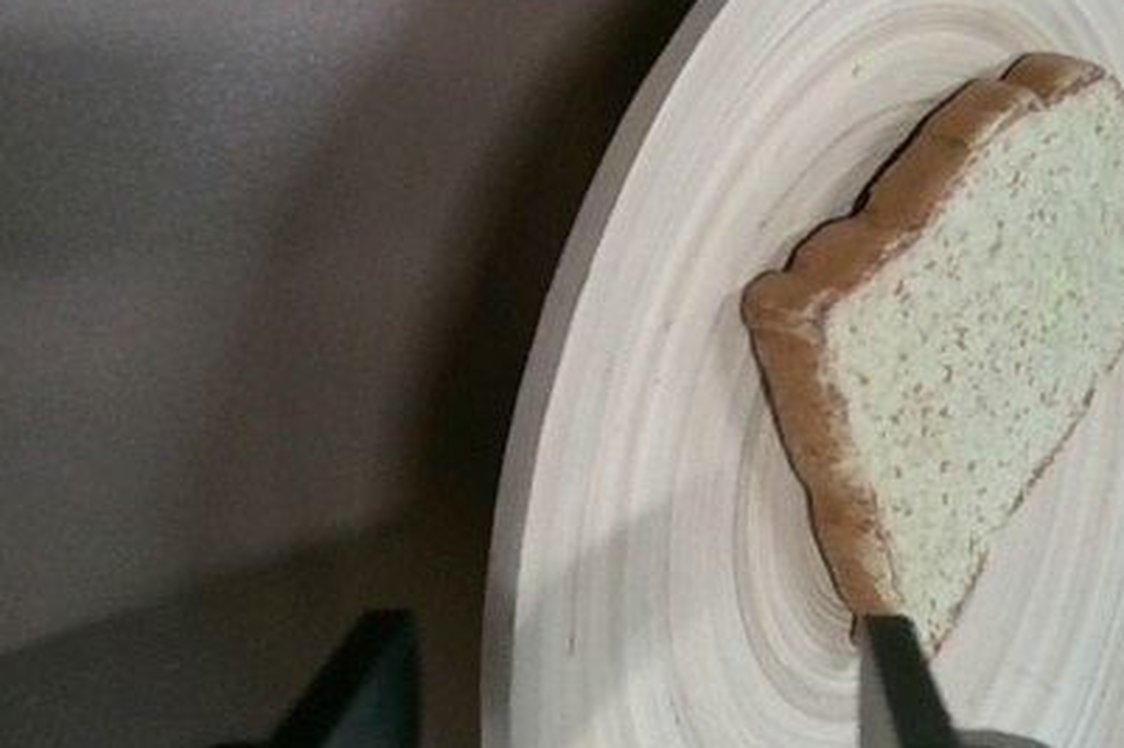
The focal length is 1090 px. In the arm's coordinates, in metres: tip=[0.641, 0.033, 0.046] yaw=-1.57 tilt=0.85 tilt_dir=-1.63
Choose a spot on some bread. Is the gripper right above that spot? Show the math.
Bread: pixel (948, 323)
Going straight down, the gripper lands at: (565, 670)
Offset right in the image: about 0.118 m
Offset up in the image: about 0.041 m
Image right, in the arm's axes = (cos(yaw), sin(yaw)) = (cos(-1.57), sin(-1.57)) = (0.001, -1.000)
Image up, in the arm's axes = (-sin(yaw), cos(yaw)) = (1.000, 0.001)
Move = offset right * image right + offset up * image up = 0.118 * (0.001, -1.000) + 0.041 * (1.000, 0.001) = (0.041, -0.118) m
New position = tip + move = (0.641, 0.033) + (0.041, -0.118) = (0.682, -0.085) m
Length of the move = sqrt(0.041^2 + (-0.118)^2) = 0.125 m
Lined up (within 0.02 m)? 0.125 >= 0.02, so no
